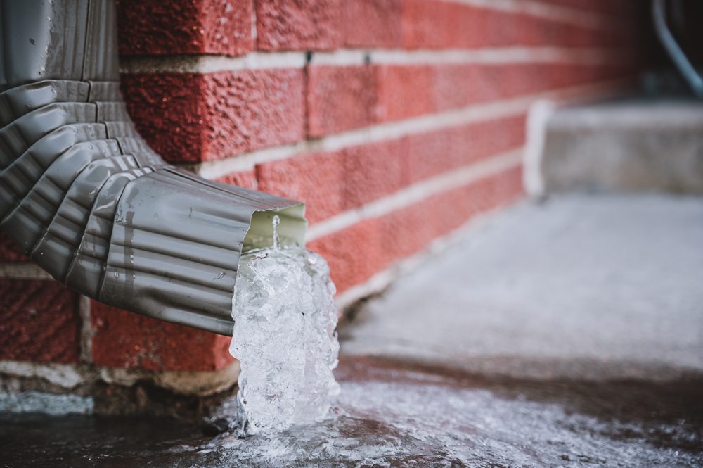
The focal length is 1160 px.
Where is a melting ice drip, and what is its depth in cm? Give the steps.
Pixel: (284, 336)
Endpoints: (278, 218), (282, 429)
Size in the image = √((282 - 278)² + (429 - 218)²) = 211 px
Physical size ≈ 14.5 cm
Distance from the camera = focal length × physical size / size in the image = 1160 × 14.5 / 211 = 79.7 cm
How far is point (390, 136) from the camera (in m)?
1.11
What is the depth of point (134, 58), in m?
0.83
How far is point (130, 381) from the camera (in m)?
0.86
